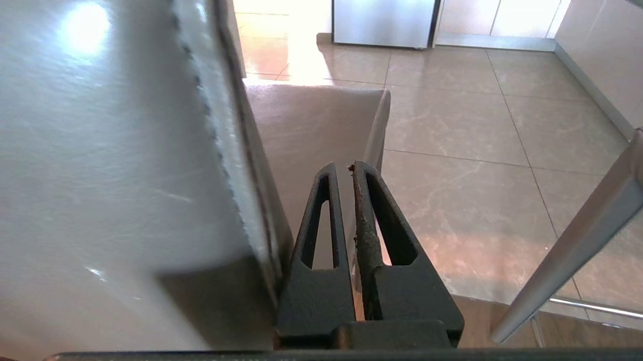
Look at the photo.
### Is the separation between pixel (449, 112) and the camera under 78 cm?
no

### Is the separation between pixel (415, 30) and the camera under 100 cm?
no

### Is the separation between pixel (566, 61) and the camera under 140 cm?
no

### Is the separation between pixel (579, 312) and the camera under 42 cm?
no

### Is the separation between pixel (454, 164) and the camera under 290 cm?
yes

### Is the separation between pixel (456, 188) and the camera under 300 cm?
yes

